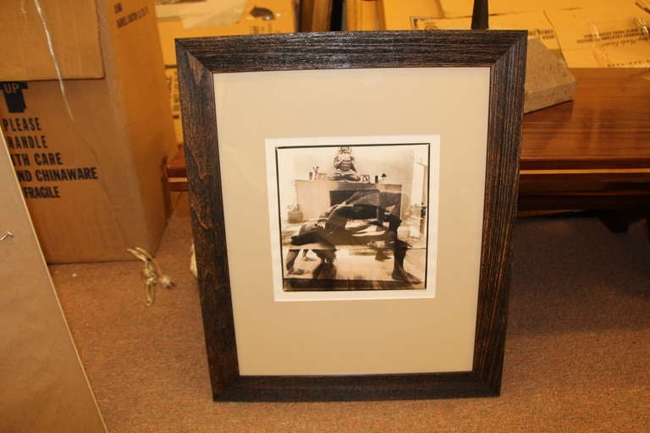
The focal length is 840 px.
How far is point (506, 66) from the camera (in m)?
1.34
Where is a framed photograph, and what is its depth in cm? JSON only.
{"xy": [352, 211], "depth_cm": 140.9}
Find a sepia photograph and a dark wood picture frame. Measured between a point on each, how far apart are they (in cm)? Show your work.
Sepia photograph: at (353, 216), depth ≈ 141.2 cm
Dark wood picture frame: at (338, 58), depth ≈ 133.4 cm
Gap across the image ≈ 25.2 cm
Depth gap = 141.2 - 133.4 = 7.8 cm
Distance = sqrt(gap across the image^2 + depth gap^2) = sqrt(25.2^2 + 7.8^2) = 26.4 cm
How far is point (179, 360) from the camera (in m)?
1.70
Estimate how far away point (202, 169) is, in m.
1.38
